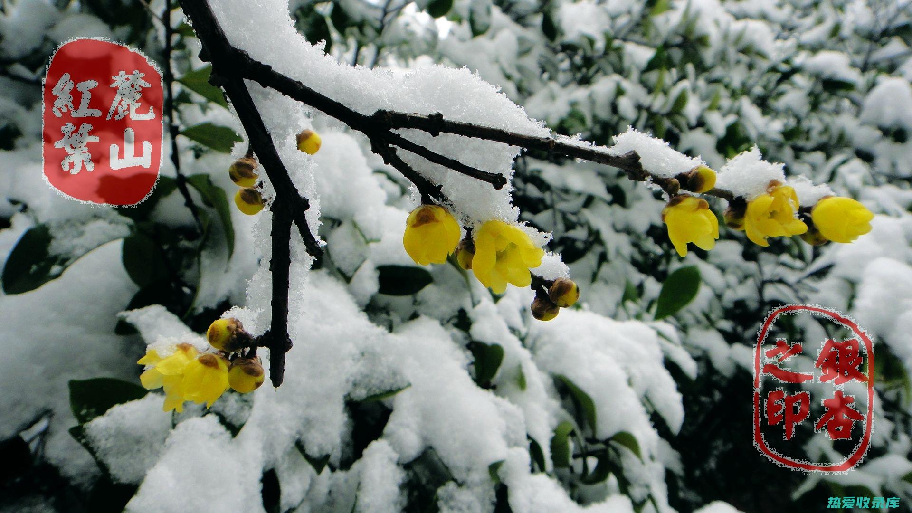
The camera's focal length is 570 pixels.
gripper aperture needed for the yellow wintersweet flower @ <504, 256>? No need to be exact.
=> 20 mm
Which is the far one, the yellow wintersweet flower @ <504, 256> or the green leaf @ <217, 204>?
=> The green leaf
